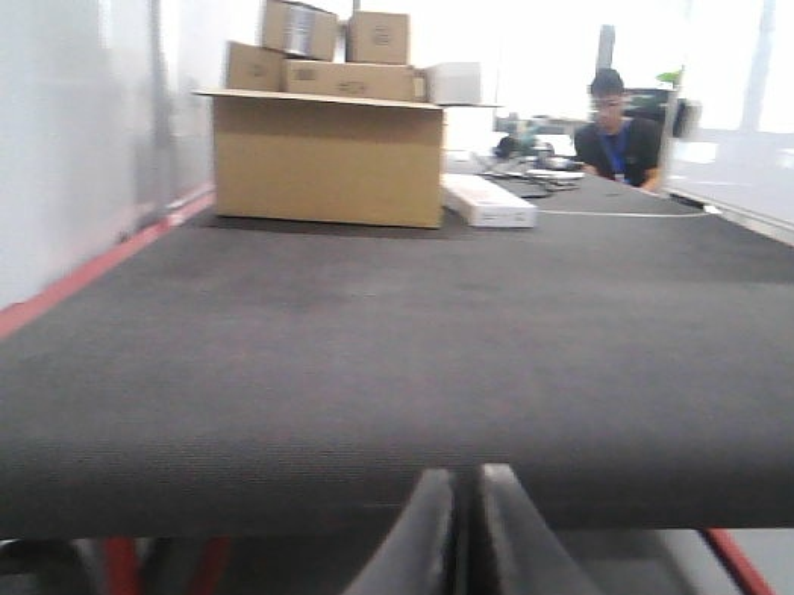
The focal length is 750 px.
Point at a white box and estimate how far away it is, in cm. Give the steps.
Pixel: (452, 82)
Endpoints: (428, 84), (481, 84)
Size in the image = 481 - 428 = 53 px
True size: about 9.8 cm
Depth = focal length * true size / size in the image = 750 * 9.8 / 53 = 138.7 cm
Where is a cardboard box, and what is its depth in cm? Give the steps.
Pixel: (297, 158)
Endpoints: (215, 151), (440, 165)
Size in the image = sqrt((440 - 215)^2 + (165 - 151)^2) = 225 px
True size: about 43.4 cm
Depth = focal length * true size / size in the image = 750 * 43.4 / 225 = 144.7 cm
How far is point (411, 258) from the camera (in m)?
1.239
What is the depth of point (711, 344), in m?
0.877
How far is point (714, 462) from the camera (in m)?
0.619
